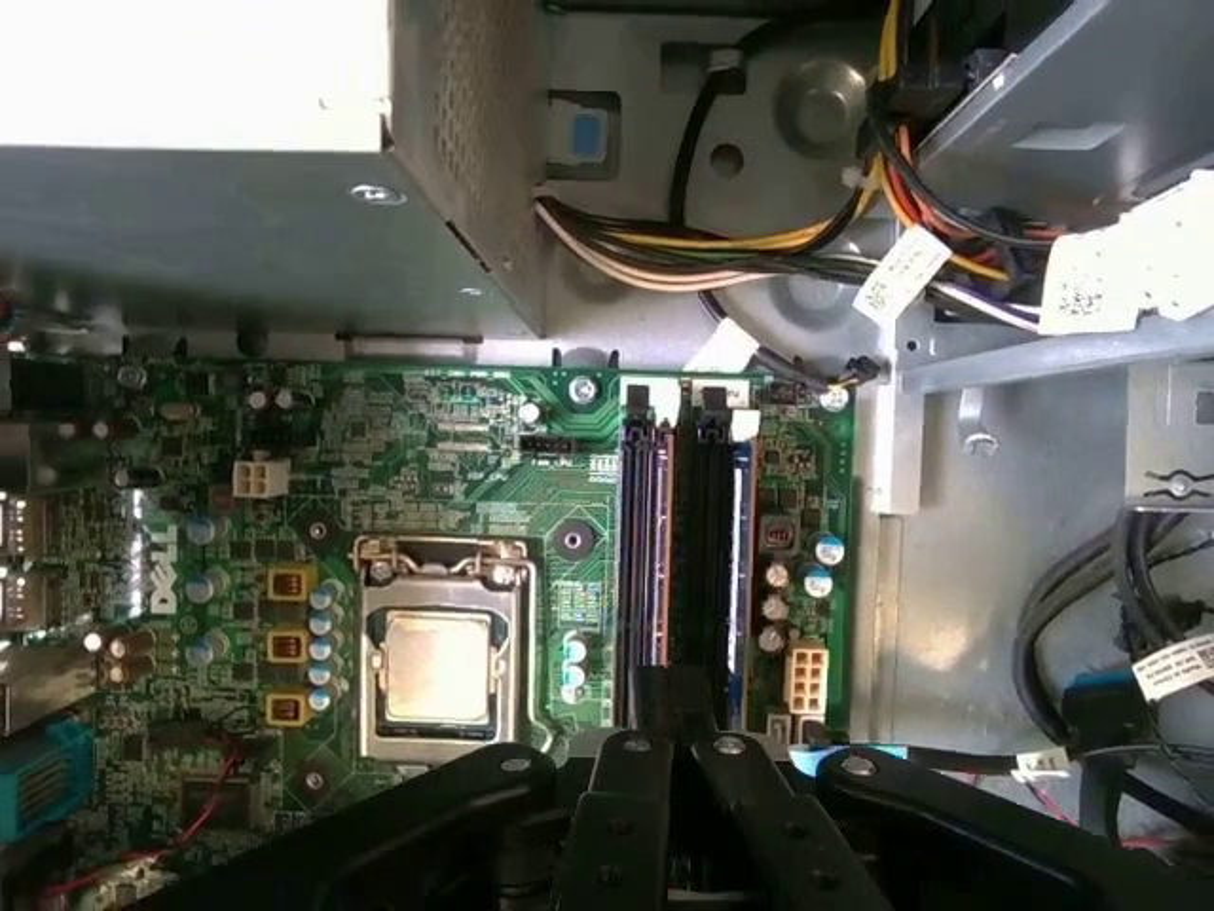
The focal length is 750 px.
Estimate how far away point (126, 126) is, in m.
0.074
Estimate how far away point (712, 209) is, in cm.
22.3
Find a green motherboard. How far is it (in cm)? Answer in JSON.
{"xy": [279, 549], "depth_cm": 21.9}
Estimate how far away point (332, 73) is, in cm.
7.3
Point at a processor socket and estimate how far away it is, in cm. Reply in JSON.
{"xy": [444, 598], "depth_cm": 21.5}
